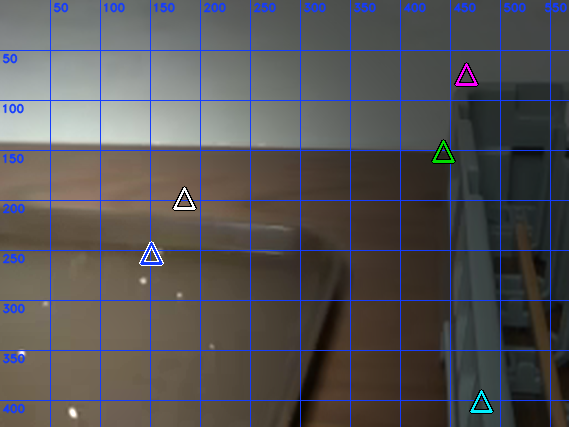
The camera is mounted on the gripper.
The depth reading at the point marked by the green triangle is 611 mm.
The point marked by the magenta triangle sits 575 mm from the camera.
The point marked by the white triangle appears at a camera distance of 562 mm.
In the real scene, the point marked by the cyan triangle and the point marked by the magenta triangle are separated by 420 mm, point to point.
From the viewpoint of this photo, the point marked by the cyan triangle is 200 mm away.
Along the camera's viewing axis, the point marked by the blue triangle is 486 mm out.
